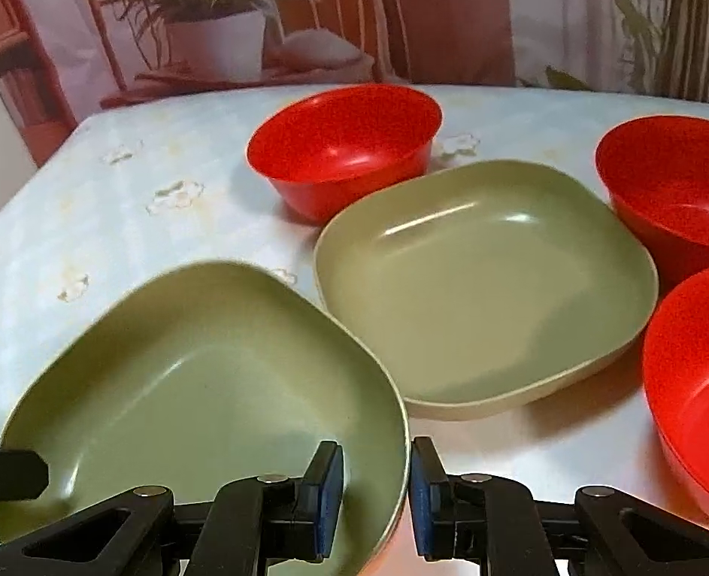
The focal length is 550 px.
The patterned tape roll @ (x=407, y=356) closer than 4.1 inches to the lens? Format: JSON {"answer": null}
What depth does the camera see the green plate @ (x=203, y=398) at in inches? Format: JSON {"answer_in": 7}
